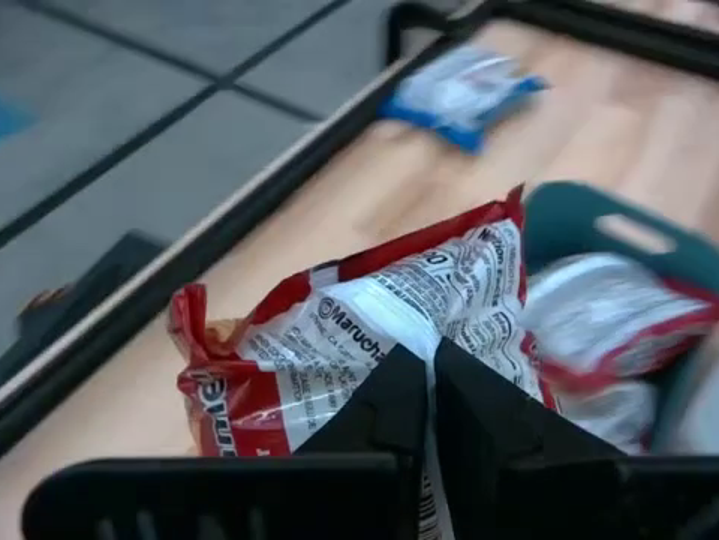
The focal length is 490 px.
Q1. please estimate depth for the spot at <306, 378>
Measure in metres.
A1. about 0.118 m

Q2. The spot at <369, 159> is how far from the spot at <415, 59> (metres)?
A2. about 0.175 m

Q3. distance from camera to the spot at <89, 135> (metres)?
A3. about 2.152 m

